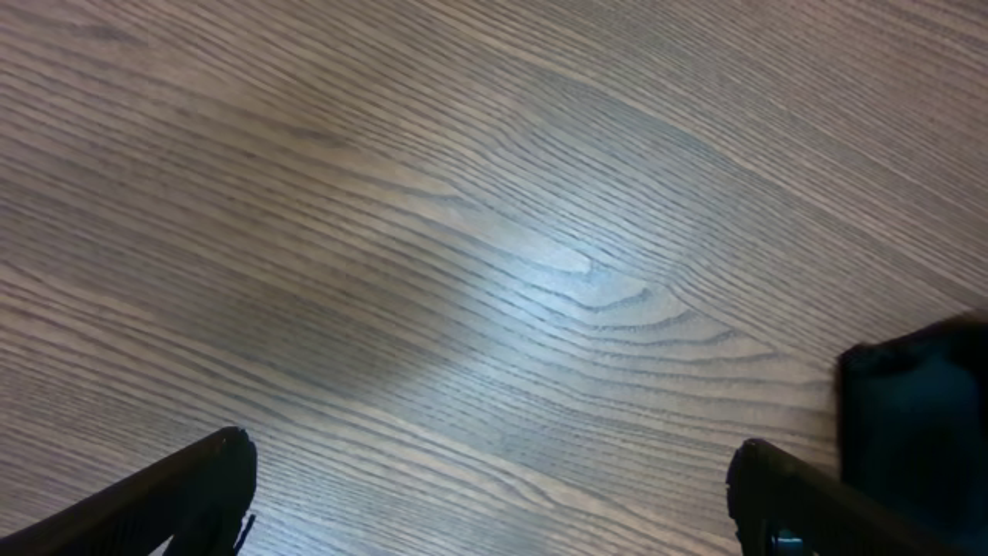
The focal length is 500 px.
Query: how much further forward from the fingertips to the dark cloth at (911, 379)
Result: 0.191 metres
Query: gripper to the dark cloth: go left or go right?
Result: Right
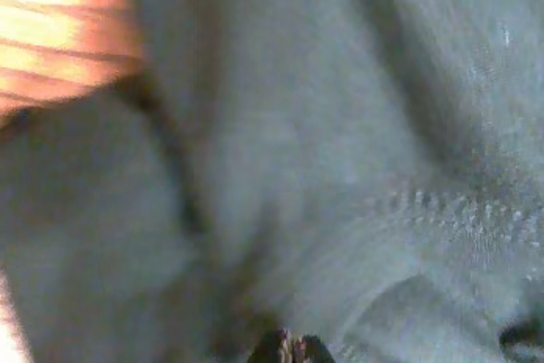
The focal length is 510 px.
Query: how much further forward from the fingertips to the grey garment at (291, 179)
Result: 0.032 metres
